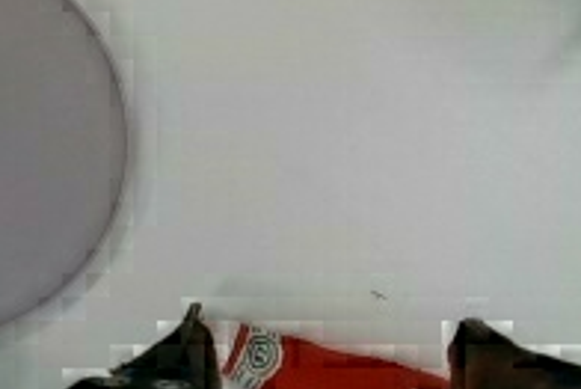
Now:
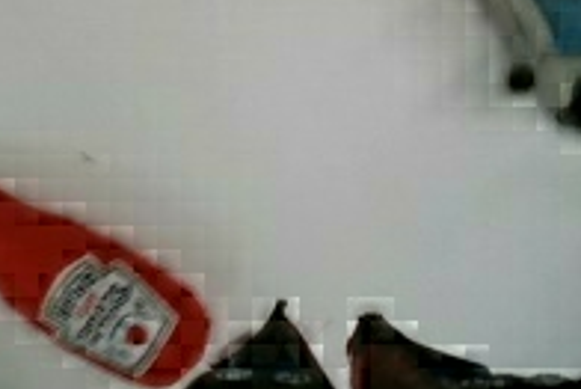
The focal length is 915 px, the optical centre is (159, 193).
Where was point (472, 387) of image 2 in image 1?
on the gripper
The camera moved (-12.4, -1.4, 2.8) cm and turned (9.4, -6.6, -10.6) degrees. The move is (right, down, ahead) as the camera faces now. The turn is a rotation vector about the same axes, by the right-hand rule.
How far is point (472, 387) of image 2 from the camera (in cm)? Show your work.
Same point in image 1: it moves with the camera, so can't triangulate
Estimated depth ≈ 13.3 cm
